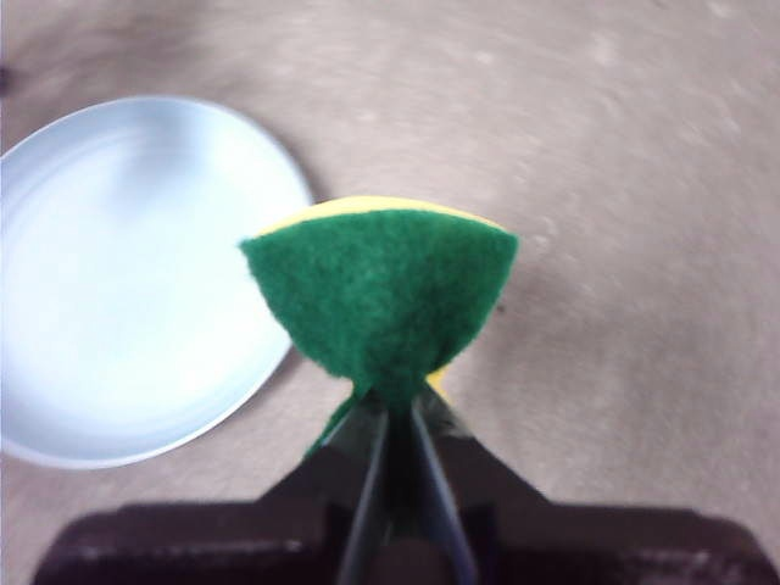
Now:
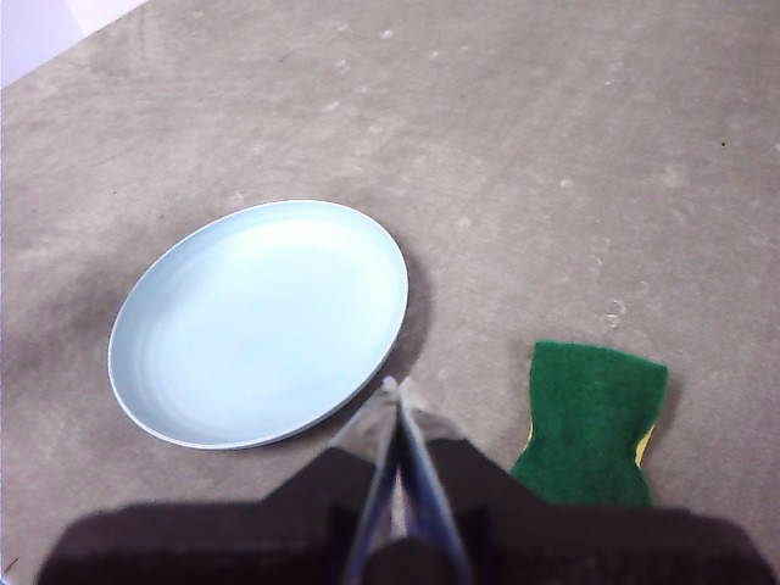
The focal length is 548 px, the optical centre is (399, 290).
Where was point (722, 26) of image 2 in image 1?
out of view
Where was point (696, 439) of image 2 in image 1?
[621, 377]
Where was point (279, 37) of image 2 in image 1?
out of view
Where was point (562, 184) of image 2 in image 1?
[479, 59]
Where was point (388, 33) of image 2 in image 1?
out of view
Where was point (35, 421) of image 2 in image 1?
out of view
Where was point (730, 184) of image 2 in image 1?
[665, 61]
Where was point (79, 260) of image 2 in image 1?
out of view
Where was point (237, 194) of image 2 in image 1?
[53, 75]
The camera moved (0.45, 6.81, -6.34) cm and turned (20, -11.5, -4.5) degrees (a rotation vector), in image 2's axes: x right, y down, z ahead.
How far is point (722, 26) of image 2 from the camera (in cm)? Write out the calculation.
In image 1: out of view, so can't triangulate
Depth: about 52.2 cm
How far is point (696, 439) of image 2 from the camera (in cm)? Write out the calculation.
In image 1: (621, 377)
Lens distortion: small
Corrected for the turn = (621, 377) rotated by (-20, 11.5, 4.5) degrees = (791, 649)
Disparity in y = 649 - 439 = 210 px
Pixels from centre = 649 - 290 = 359 px
Depth = (focal length * move down - pixels from centre * move ahead) / disparity = (548 * 6.81 - 359 * (-6.34)) / 210 = (3731.88 - (-2276.06)) / 210 = 6007.94 / 210 = 28.6 cm
